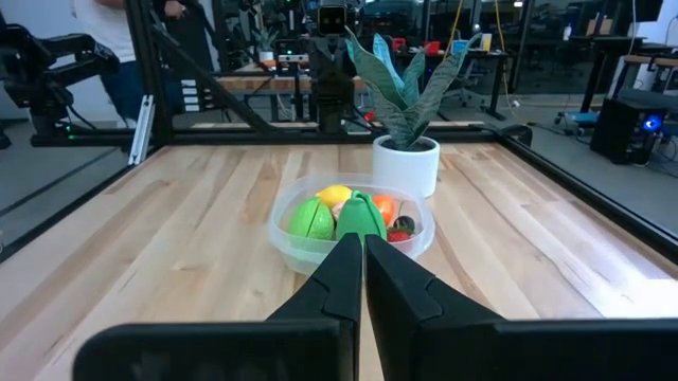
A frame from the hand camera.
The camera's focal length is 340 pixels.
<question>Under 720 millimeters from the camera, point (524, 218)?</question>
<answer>yes</answer>
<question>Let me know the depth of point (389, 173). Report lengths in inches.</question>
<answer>about 19.4 inches</answer>
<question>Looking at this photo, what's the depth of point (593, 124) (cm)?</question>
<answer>about 356.3 centimeters</answer>
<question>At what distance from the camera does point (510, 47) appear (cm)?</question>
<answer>about 424.3 centimeters</answer>
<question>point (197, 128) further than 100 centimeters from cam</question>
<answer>no</answer>
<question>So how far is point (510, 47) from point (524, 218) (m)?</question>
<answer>about 4.614 meters</answer>
